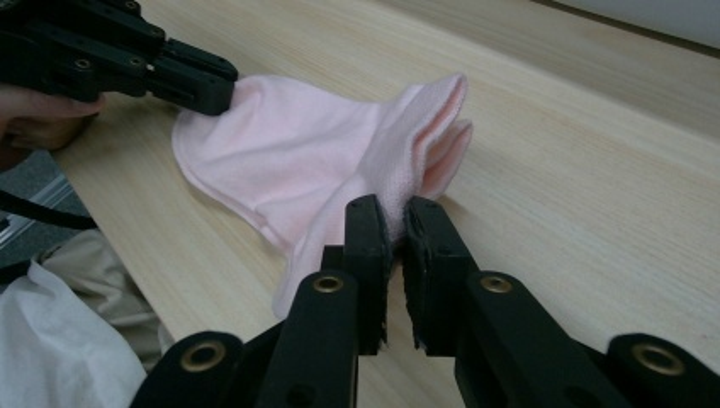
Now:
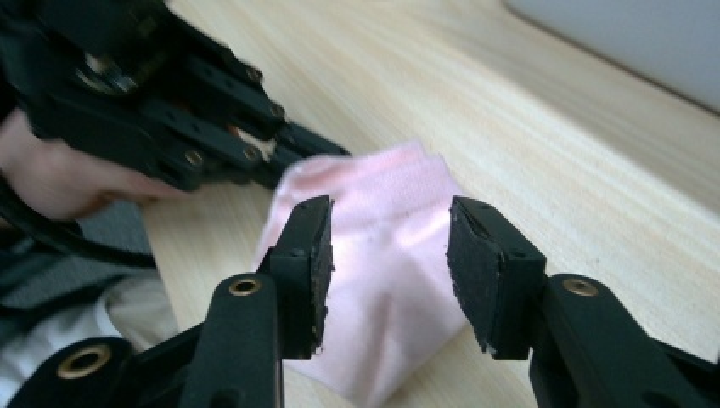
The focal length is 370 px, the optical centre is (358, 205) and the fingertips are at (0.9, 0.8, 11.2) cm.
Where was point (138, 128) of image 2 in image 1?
[24, 37]
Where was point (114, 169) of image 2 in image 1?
[14, 91]
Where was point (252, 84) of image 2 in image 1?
[129, 11]
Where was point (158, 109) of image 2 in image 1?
[43, 27]
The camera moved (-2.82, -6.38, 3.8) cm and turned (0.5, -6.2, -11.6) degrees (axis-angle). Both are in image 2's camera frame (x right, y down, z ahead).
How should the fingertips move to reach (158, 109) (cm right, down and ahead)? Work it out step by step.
Match in image 1: (43, 27)
Lens distortion: small
With the camera's turn undone = (43, 27) rotated by (-0.5, 6.2, 11.6) degrees = (145, -7)
Shift in y = -7 - 109 = -116 px
Pixels from centre = -7 - 205 = -212 px
Depth = (focal length * move down - pixels from centre * move ahead) / shift = (370 * (-6.38) - (-212) * 3.8) / (-116) = (-2360.6 - (-805.6)) / (-116) = -1555 / (-116) = 13.4 cm
Right of the camera = (x - centre x) * depth / focal length = (158 - 358) * 13.4 / 370 = -7.2 cm
Down from the camera = (y - centre y) * depth / focal length = (109 - 205) * 13.4 / 370 = -3.5 cm
From the fingertips = (right, down, depth) - fingertips = (-7.2, -3.5, 13.4) - (0.9, 0.8, 11.2) = (-8.1, -4.3, 2.2) cm
Between the fingers? no
